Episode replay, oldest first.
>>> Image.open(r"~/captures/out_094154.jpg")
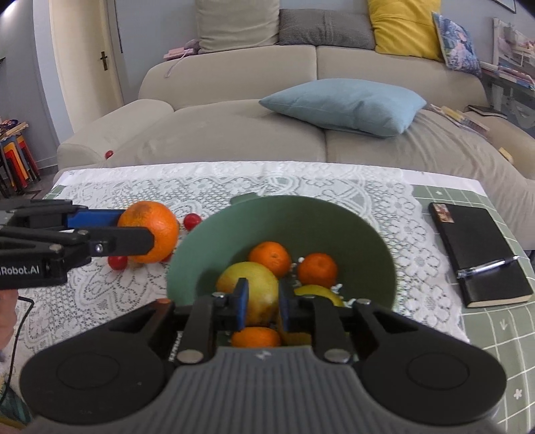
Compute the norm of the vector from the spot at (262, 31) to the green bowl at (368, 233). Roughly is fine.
125 cm
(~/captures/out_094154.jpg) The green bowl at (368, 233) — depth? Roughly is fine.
23 cm
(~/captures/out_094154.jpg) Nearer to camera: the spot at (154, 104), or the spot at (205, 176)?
The spot at (205, 176)
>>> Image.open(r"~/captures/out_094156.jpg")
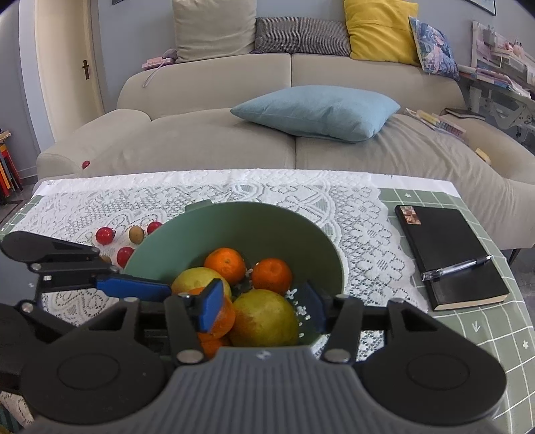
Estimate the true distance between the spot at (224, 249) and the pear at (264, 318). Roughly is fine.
11 cm
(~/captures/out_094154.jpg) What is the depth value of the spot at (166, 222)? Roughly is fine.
16 cm
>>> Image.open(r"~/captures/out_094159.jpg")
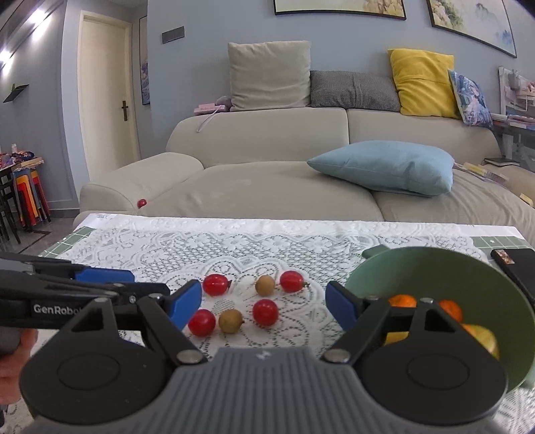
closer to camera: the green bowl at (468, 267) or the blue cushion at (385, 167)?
The green bowl
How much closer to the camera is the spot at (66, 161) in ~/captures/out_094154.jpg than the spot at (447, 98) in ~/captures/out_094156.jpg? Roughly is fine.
20 cm
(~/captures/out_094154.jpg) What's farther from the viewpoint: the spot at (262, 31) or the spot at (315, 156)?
The spot at (262, 31)
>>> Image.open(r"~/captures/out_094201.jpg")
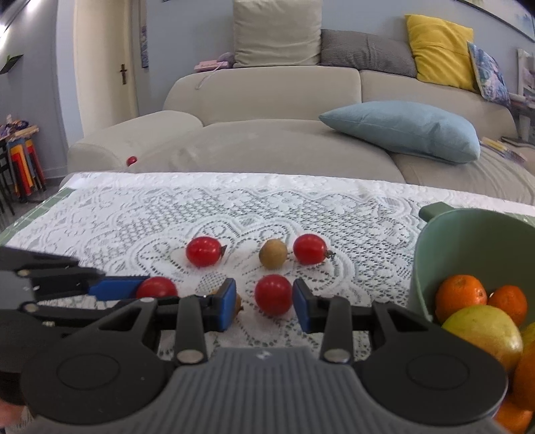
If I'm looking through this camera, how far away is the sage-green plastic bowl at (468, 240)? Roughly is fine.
15 cm
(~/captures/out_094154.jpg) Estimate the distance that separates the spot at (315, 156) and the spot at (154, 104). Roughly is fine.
96 cm
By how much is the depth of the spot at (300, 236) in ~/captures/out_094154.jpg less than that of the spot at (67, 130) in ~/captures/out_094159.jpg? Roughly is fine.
132 cm
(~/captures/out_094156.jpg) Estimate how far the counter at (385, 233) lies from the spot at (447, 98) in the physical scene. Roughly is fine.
122 cm
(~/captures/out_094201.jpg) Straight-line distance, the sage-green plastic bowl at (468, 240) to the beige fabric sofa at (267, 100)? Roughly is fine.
107 cm
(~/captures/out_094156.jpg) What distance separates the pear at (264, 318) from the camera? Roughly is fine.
19 cm
